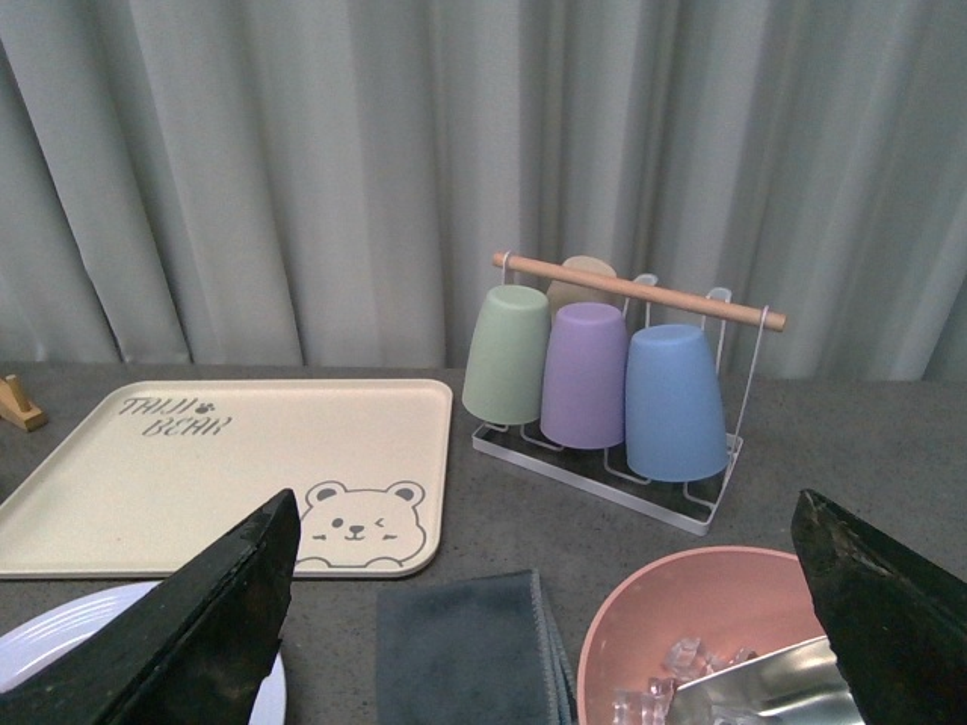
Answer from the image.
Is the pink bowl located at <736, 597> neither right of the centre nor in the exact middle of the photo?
no
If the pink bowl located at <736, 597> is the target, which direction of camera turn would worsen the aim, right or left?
left
